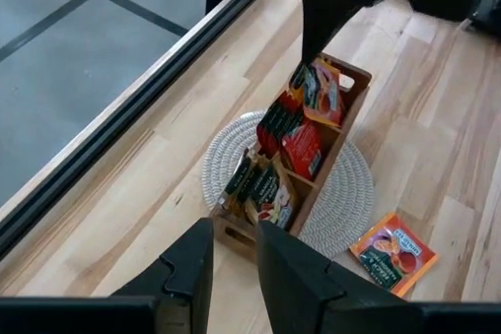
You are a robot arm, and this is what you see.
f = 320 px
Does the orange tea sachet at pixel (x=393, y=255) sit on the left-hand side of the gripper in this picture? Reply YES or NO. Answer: NO
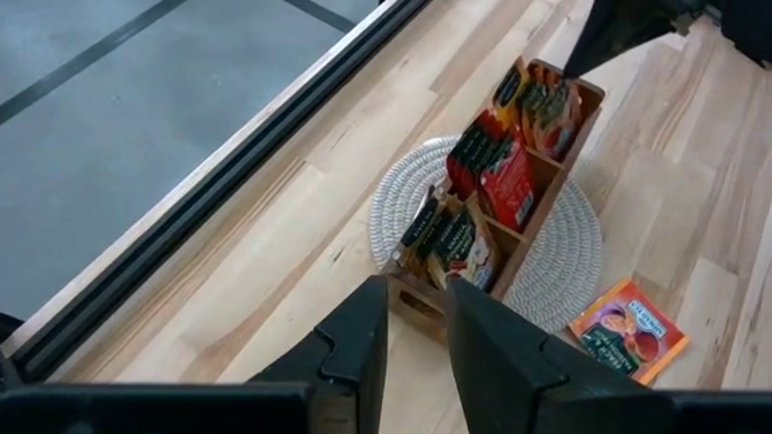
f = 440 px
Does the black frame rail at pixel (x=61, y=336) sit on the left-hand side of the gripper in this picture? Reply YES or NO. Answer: YES
